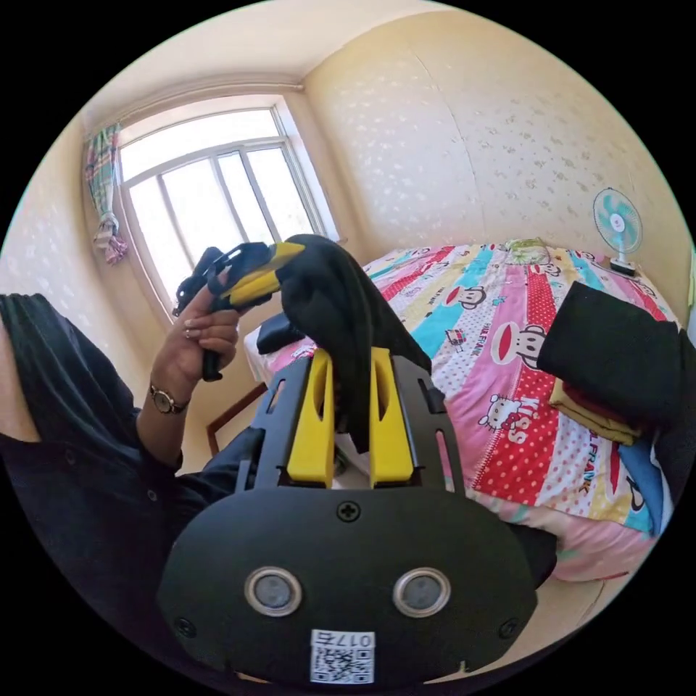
By my estimate, the point at [459, 359] is 2.2 ft from the camera.
By my estimate, the point at [253, 220] is 6.7 ft from the camera.
By my estimate, the point at [310, 220] is 8.3 ft from the camera.
By my estimate, the point at [338, 184] is 7.6 ft from the camera.
